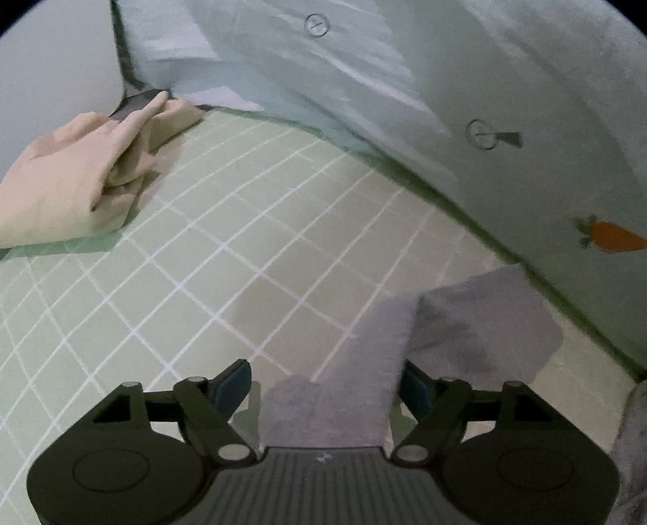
How far do you reckon the surface at 231,179 is from the surface at 64,315, in millimeters?
From the surface at 231,179 to the surface at 64,315 it is 190 mm.
please estimate depth for the surface at 64,315
Report lengths in millimeters.
The camera depth at the surface at 64,315 is 167 mm.
Give me the depth of the surface at 231,179. Report lengths in millimeters.
Seen from the camera, the surface at 231,179 lies at a depth of 260 mm.
When you look at this photo, can you tell me which of the two, the surface at 446,238 or the surface at 136,372, is positioned farther away from the camera that took it?
For the surface at 446,238 versus the surface at 136,372, the deeper object is the surface at 446,238.
What's the camera depth reading for the surface at 243,257, in millimeters?
Looking through the camera, the surface at 243,257 is about 217 mm away.
How far does the camera sit from the surface at 347,53, in millimeters?
Judging by eye, the surface at 347,53 is 209 mm from the camera.
